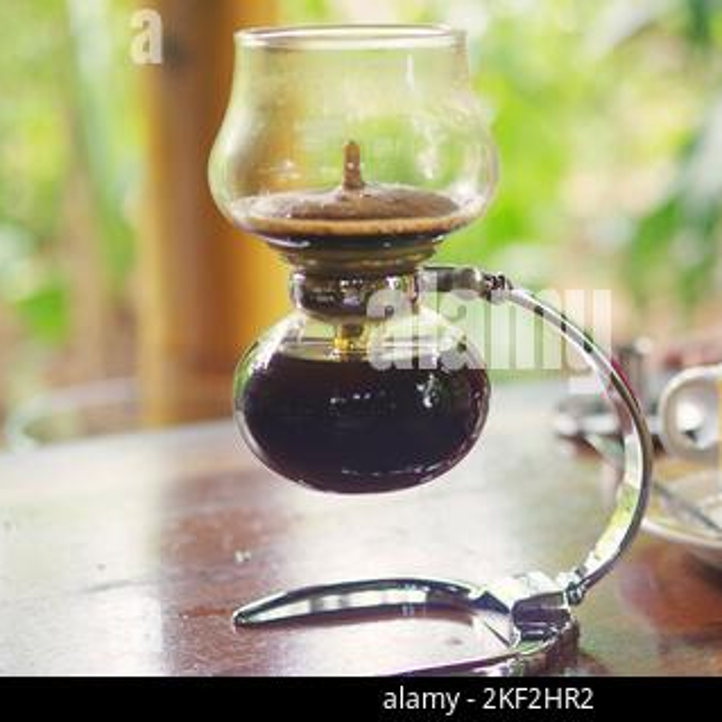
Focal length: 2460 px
Prompt: What size is the siphon coffee maker along its longest edge in cm?
Response: roughly 23.1cm

Prompt: Ignore everything else; how wide is the cup handle in cm?
Response: roughly 2.2cm

Prompt: Tell me how long the cup handle is, end to end. Answer in cm.
Response: roughly 3.6cm

